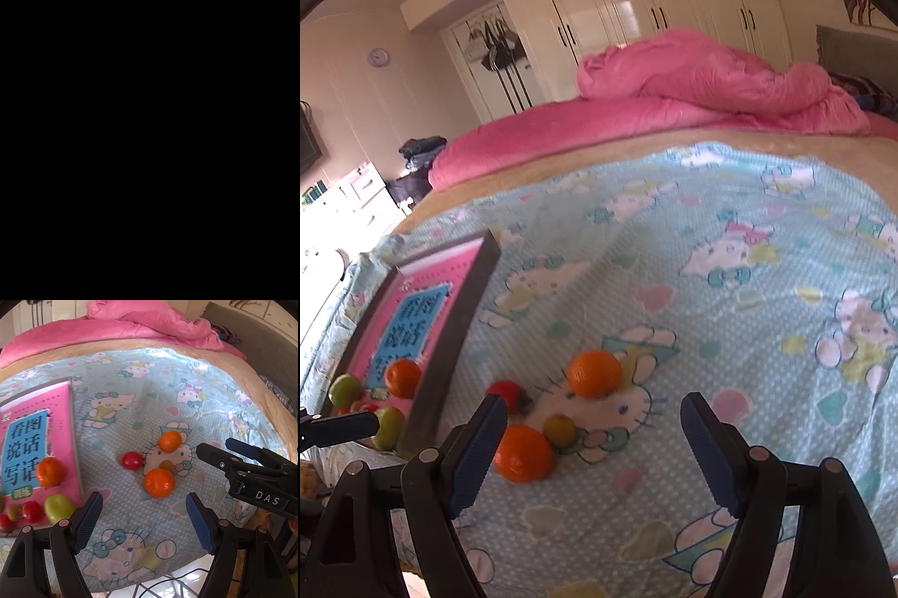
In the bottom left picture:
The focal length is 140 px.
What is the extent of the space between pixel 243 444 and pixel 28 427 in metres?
0.379

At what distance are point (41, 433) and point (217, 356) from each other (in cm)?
97.6

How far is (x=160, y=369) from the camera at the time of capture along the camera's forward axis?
1.289 ft

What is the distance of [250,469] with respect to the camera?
96 millimetres

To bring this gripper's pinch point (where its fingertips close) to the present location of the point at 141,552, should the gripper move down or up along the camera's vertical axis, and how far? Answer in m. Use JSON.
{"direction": "down", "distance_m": 0.093}

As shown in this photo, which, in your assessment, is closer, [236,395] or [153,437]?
[153,437]

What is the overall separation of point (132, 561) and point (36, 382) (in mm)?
480

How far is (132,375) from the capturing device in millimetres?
346

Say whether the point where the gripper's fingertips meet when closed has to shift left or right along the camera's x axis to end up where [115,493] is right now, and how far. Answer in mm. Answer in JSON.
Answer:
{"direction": "left", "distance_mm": 44}

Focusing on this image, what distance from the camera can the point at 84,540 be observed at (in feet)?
0.224

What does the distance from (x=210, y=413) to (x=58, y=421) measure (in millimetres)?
334

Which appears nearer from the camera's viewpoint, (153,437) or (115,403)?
(153,437)

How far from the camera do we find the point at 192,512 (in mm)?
98

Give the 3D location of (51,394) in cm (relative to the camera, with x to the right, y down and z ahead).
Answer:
(-21.9, -12.8, 24.9)

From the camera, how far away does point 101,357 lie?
386mm

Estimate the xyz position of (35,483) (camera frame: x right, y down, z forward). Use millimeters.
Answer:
(-173, 49, 159)

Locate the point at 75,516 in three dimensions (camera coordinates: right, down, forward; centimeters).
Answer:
(-4.9, 4.4, 7.6)

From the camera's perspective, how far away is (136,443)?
9.39 inches

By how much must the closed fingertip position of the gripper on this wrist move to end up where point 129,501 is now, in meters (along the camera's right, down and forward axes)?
(-0.024, 0.031, 0.058)

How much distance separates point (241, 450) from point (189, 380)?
0.299 meters

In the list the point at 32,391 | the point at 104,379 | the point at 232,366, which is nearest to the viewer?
the point at 32,391

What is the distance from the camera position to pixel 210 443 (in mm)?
268

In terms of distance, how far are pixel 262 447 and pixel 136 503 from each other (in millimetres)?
360

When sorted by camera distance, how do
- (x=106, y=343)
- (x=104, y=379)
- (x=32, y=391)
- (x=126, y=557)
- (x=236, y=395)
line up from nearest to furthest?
(x=126, y=557), (x=32, y=391), (x=104, y=379), (x=236, y=395), (x=106, y=343)

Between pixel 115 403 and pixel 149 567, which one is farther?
pixel 115 403

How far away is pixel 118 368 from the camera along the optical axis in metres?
0.358

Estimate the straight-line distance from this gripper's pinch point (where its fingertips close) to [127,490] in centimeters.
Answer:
7.4
